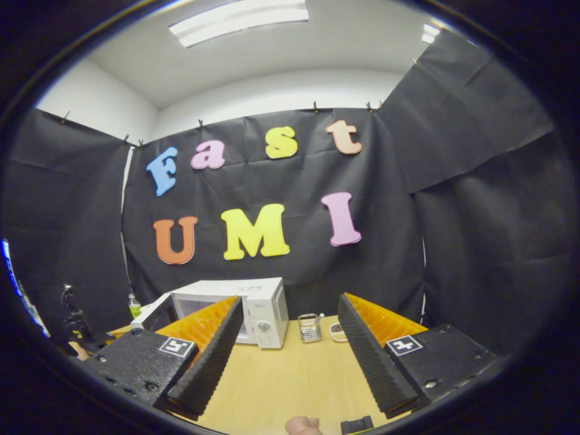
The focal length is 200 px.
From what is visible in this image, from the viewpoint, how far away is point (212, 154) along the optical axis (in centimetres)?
108.0

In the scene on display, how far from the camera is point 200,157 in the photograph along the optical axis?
1079 mm

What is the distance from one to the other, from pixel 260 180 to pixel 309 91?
1.224 metres

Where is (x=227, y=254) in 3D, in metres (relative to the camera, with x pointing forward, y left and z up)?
(0.962, 0.324, -0.219)

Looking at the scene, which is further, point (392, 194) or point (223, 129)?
point (223, 129)

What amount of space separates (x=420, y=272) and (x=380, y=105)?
121.8 centimetres

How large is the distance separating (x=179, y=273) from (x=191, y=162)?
760 millimetres

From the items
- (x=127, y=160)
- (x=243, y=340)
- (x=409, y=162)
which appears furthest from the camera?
(x=127, y=160)

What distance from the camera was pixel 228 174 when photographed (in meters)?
1.058

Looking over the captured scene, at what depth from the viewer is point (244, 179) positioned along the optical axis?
41.48 inches

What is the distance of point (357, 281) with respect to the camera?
0.925 metres

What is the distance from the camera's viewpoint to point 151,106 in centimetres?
162.1

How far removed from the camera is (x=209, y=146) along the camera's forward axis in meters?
1.094

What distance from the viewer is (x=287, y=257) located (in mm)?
954

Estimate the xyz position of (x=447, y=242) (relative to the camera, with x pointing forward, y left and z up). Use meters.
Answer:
(0.708, -0.755, -0.130)

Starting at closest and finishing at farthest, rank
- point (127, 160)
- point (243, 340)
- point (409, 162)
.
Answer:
point (243, 340)
point (409, 162)
point (127, 160)

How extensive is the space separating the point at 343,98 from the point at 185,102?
1.701 m

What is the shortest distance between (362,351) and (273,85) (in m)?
2.147

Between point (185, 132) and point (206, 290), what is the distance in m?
1.190

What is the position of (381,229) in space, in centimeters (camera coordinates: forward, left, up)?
(96.7, -49.1, -7.3)

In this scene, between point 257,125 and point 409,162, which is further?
point 257,125

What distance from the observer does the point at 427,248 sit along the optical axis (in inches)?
33.82

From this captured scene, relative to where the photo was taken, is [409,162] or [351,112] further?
[351,112]
